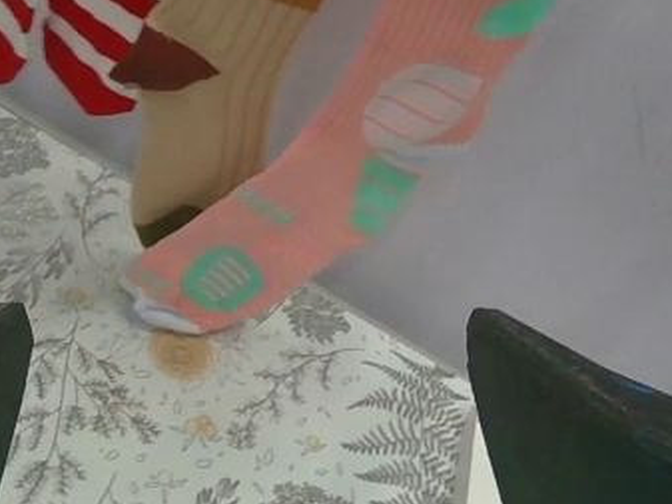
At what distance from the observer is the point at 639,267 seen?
51.2cm

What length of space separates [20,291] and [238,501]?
17.3cm

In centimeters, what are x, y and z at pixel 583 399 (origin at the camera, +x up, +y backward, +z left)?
(-1.8, -10.2, -3.1)

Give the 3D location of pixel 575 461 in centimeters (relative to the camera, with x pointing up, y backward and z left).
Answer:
(-2.7, -10.5, -3.1)

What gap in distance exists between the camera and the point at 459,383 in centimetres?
55.0

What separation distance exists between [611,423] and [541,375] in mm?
21

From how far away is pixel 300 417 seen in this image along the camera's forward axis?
466 mm

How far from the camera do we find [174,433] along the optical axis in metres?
0.42

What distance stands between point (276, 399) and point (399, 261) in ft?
0.47

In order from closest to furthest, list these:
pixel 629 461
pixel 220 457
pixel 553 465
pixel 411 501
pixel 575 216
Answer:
pixel 629 461 → pixel 553 465 → pixel 220 457 → pixel 411 501 → pixel 575 216

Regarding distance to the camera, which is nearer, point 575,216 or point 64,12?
point 64,12

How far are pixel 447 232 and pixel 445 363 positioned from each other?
0.353ft

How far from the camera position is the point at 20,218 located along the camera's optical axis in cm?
48.2

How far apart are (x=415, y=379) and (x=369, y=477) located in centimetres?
9.3

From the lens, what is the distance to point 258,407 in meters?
0.46

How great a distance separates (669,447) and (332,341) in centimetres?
44.2

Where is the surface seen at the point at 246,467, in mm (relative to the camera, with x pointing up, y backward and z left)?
(-117, -425, 49)

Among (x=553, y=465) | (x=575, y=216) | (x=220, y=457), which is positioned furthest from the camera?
(x=575, y=216)

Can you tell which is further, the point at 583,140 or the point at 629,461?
the point at 583,140

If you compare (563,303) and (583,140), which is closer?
(583,140)

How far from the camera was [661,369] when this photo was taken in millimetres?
546

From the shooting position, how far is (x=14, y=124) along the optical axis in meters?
0.54

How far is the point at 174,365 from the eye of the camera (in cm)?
45.2
